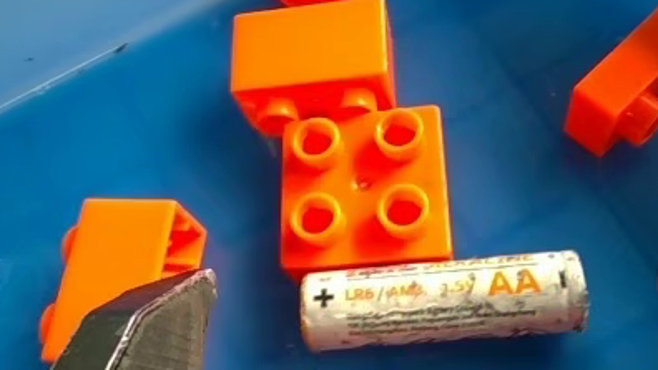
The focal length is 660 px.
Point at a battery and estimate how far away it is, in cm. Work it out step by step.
Position in the image: (524, 294)
Edges: (302, 314), (585, 289)
Apparent span = √((585 - 302)² + (314 - 289)²) = 284 px
Physical span ≈ 4.6 cm
Distance from the camera = focal length × physical span / apparent span = 660 × 4.6 / 284 = 10.7 cm
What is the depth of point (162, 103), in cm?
14.6
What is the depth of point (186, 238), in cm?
12.3
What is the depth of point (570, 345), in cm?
11.3
